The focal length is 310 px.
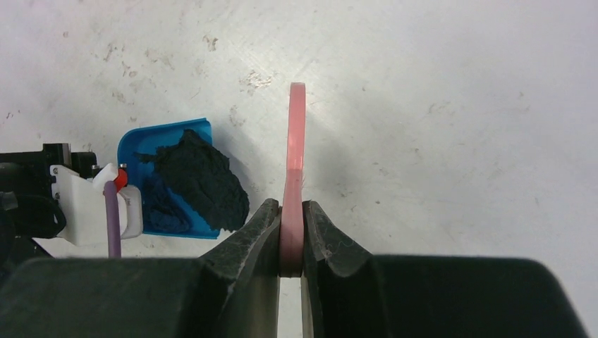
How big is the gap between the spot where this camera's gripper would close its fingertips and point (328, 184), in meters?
0.217

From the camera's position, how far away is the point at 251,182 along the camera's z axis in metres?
0.370

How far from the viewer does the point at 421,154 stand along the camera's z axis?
0.350m

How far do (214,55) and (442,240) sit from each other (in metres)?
0.345

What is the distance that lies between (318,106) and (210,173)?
0.144m

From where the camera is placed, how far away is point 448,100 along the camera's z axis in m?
0.343

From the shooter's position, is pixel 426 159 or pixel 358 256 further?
pixel 426 159

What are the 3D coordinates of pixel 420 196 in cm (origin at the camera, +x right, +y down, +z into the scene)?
(14.4, 3.3, 35.4)

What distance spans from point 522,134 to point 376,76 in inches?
6.94

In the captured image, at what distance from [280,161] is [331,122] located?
7.6cm

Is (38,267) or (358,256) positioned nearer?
(38,267)

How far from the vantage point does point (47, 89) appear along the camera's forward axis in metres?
0.385

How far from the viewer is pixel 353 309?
0.142 feet

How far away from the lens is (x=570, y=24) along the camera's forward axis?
0.326m

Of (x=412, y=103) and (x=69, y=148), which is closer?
(x=69, y=148)

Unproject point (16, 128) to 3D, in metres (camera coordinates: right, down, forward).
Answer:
(-0.364, -0.052, 0.393)

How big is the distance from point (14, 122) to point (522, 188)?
630mm

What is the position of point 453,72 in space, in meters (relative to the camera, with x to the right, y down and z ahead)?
(0.176, -0.108, 0.340)

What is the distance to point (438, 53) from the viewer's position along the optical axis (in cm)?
34.0

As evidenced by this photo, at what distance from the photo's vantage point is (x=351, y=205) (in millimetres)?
362

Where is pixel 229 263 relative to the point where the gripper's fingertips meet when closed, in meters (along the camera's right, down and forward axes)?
(-0.013, 0.004, -0.077)

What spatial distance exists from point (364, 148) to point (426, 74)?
108mm

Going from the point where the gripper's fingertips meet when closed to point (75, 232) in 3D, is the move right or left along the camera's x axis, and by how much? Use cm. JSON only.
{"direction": "left", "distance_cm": 16.5}

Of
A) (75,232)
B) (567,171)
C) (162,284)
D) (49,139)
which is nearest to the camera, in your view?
(162,284)

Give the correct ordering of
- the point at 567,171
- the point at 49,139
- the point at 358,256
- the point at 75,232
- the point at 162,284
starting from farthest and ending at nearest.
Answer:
the point at 49,139, the point at 567,171, the point at 75,232, the point at 358,256, the point at 162,284

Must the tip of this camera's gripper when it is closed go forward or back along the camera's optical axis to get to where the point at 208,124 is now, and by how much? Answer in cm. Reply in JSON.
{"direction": "forward", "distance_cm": 17.8}

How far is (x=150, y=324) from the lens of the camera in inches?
1.12
